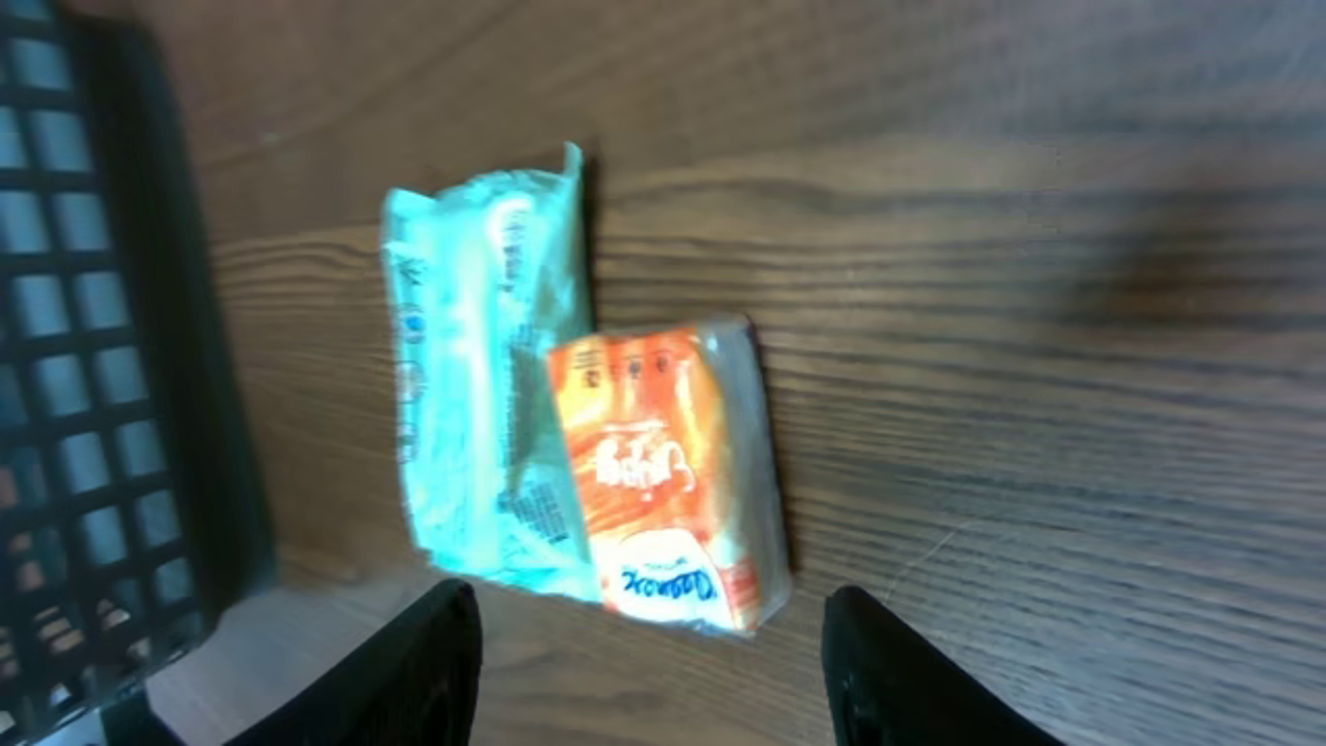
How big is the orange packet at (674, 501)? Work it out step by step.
Real size ~ 7.2 cm
Edge pixels: (648, 334), (694, 626)
Size in pixels = sqrt((694 - 648)**2 + (626 - 334)**2) = 296 px
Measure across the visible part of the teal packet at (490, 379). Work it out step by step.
Real size ~ 12.1 cm
Edge pixels: (480, 177), (502, 583)
Size in pixels = sqrt((502 - 480)**2 + (583 - 177)**2) = 407 px
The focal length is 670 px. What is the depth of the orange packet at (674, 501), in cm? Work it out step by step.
Depth = focal length * real size / size in pixels = 670 * 7.2 / 296 = 16.3 cm
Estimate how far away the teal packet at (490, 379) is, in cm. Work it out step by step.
Depth = focal length * real size / size in pixels = 670 * 12.1 / 407 = 19.9 cm
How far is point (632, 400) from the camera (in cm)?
16.3
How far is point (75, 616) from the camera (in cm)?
30.2
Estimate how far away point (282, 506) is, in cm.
36.4
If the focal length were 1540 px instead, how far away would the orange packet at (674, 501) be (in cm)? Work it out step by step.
Depth = focal length * real size / size in pixels = 1540 * 7.2 / 296 = 37.5 cm
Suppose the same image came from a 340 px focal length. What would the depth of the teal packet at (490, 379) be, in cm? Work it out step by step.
Depth = focal length * real size / size in pixels = 340 * 12.1 / 407 = 10.1 cm
